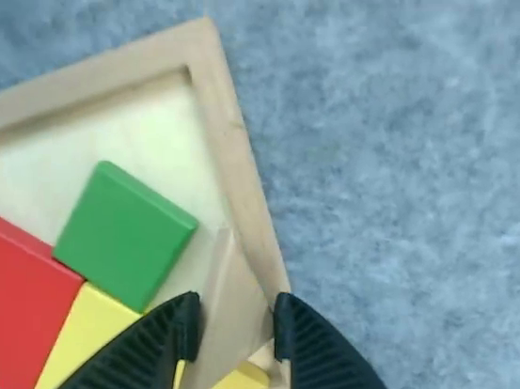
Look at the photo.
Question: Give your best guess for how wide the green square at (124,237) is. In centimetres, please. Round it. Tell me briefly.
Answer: In reality, the green square at (124,237) is 3 centimetres wide.

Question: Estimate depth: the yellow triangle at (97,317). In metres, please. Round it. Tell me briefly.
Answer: The yellow triangle at (97,317) sits 0.14 metres from the camera.

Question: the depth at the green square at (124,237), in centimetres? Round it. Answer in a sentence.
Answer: The distance between the lens and the green square at (124,237) is 13 centimetres.

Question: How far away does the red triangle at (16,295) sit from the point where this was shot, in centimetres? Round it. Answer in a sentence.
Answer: The red triangle at (16,295) has a depth from the camera of 14 centimetres.

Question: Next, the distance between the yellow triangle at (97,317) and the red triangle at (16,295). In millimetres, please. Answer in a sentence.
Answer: The actual distance between the yellow triangle at (97,317) and the red triangle at (16,295) is close to 29 millimetres.

